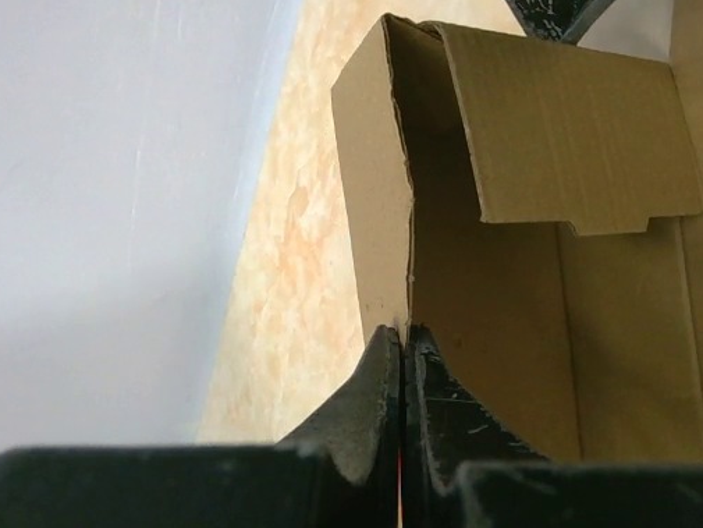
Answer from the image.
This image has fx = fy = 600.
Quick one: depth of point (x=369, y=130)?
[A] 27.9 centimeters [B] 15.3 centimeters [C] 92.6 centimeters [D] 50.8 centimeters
B
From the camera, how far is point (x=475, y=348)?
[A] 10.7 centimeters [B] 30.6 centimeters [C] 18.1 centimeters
C
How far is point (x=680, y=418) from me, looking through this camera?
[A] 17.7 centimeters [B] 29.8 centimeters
A
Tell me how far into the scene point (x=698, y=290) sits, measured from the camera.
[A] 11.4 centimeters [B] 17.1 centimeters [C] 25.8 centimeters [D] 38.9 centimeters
B
